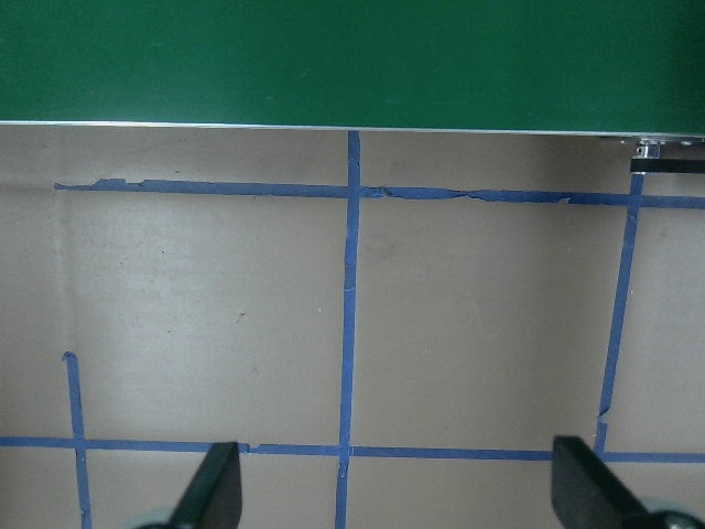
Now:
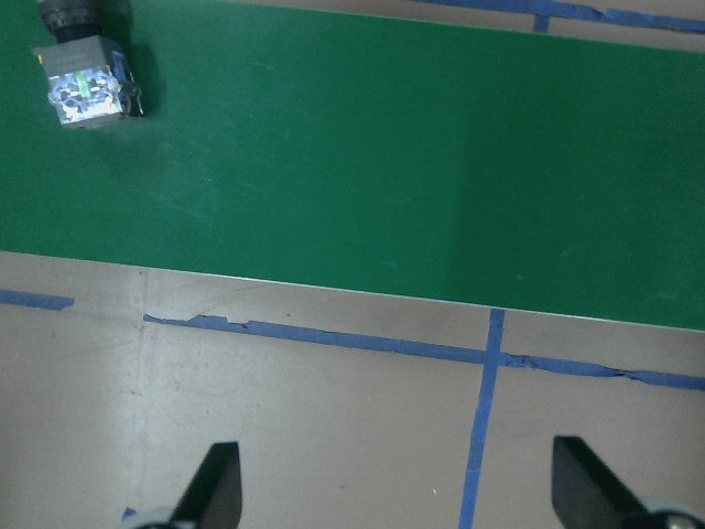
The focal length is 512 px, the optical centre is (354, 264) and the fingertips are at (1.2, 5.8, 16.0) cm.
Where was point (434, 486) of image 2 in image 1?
[319, 306]
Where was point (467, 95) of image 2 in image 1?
out of view
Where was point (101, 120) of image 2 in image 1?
out of view
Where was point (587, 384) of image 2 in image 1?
[436, 206]
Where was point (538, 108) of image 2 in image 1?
out of view
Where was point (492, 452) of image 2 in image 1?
[364, 272]
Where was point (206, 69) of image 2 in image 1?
out of view
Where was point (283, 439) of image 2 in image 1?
[188, 278]
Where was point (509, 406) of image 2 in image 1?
[372, 231]
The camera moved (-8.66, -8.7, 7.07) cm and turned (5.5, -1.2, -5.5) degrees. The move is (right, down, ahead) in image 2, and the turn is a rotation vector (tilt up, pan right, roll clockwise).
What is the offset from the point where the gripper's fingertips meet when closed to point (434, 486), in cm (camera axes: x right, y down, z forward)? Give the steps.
Match in image 1: (319, 306)
Lens distortion: small
Without the rotation = (319, 306) rotated by (-5.5, 1.2, 5.5) degrees = (323, 353)
Parallax in y = 353 - 486 = -133 px
Pixels from centre = 353 - 264 = 89 px
Depth = (focal length · move down - pixels from centre · move ahead) / parallax = (512 · (-8.7) - 89 · 7.07) / (-133) = (-4454.4 - 629.23) / (-133) = -5083.63 / (-133) = 38.2 cm
Right of the camera = (x - centre x) · depth / focal length = (434 - 354) · 38.2 / 512 = 6.0 cm
Down from the camera = (y - centre y) · depth / focal length = (486 - 264) · 38.2 / 512 = 16.6 cm
From the fingertips = (right, down, depth) - fingertips = (6.0, 16.6, 38.2) - (1.2, 5.8, 16.0) = (4.8, 10.8, 22.2) cm
Between the fingers? no
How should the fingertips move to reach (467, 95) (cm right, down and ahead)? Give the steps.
Match in image 1: out of view, so can't triangulate
Depth ≈ 28.1 cm
Right of the camera = (x - centre x) · depth / focal length = (467 - 354) · 28.1 / 512 = 6.2 cm
Down from the camera = (y - centre y) · depth / focal length = (95 - 264) · 28.1 / 512 = -9.3 cm
From the fingertips = (right, down, depth) - fingertips = (6.2, -9.3, 28.1) - (1.2, 5.8, 16.0) = (5.0, -15.1, 12.1) cm
Between the fingers? no
